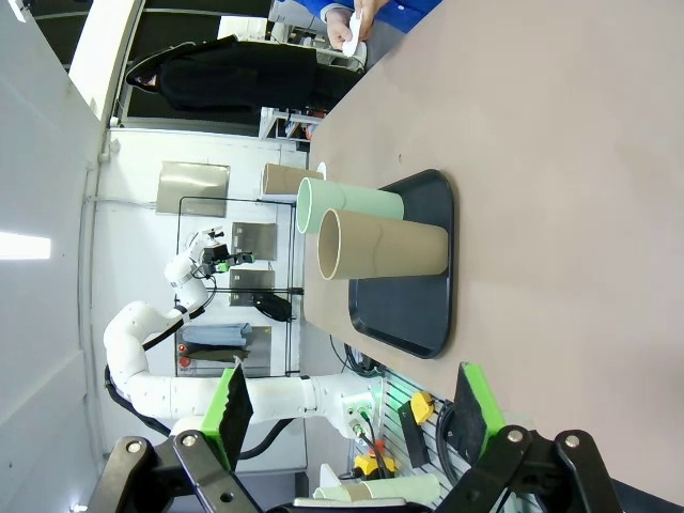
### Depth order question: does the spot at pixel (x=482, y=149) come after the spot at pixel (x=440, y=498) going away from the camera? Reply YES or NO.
NO

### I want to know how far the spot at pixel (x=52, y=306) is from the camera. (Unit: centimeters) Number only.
275

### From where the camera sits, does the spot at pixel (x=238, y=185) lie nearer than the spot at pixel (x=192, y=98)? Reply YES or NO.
NO

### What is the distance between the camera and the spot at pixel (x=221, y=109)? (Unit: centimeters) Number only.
243

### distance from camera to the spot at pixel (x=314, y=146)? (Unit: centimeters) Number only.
113

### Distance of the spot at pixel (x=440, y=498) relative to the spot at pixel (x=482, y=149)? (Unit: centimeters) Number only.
68

